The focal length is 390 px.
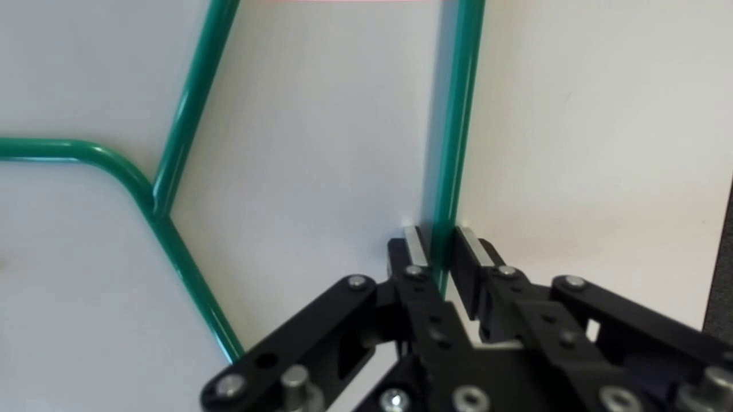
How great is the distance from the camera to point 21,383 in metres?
0.186

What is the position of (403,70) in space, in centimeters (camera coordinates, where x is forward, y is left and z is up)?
(14.4, -1.6, 4.9)

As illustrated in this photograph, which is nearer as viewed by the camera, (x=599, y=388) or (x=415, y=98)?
(x=599, y=388)

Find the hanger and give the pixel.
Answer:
[457, 131]

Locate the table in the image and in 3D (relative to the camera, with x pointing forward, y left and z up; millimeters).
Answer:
[572, 149], at (154, -83, 22)

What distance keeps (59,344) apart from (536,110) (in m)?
0.229

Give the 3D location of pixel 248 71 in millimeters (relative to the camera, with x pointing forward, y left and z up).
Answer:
(143, 41, 49)

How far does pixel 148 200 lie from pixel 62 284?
60 millimetres

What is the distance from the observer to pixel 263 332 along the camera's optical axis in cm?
18.0

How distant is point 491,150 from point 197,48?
0.115 metres

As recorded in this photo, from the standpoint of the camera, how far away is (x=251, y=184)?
6.17 inches

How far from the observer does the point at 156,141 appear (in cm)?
14.9

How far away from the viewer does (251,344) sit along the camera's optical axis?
18.2cm

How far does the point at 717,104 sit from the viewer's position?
14.9 centimetres

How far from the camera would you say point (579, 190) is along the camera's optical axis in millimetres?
159

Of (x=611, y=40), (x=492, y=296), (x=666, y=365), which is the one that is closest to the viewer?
(x=666, y=365)

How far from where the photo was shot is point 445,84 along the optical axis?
14.5 centimetres

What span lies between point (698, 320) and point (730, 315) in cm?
1.5

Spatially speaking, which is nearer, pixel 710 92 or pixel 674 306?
pixel 710 92
